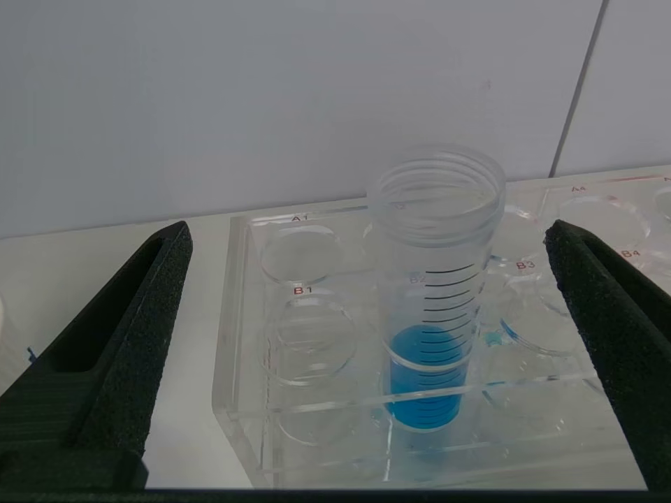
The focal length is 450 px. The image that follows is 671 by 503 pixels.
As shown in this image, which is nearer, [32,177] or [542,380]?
[542,380]

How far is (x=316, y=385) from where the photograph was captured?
0.208 metres

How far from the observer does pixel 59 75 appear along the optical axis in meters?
0.235

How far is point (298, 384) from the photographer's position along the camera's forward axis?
8.17 inches

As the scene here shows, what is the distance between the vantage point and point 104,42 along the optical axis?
225 millimetres

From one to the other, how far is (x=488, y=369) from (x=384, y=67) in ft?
0.538

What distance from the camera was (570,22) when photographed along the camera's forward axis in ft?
0.767

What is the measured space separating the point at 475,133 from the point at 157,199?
0.692 feet

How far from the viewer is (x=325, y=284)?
0.808 ft

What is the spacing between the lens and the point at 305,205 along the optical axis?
0.988 ft

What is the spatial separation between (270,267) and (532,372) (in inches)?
5.62

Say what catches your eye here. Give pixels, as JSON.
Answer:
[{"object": "blue tube", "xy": [435, 308]}]

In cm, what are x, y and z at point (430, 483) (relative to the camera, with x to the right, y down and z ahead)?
(3.9, 9.4, 18.4)

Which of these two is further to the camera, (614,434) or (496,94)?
(496,94)

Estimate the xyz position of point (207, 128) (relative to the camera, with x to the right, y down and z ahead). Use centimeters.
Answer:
(-7.5, -7.3, 26.4)

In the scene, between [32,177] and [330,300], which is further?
[32,177]

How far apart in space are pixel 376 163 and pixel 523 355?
14.3cm

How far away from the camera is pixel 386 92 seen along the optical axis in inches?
10.00
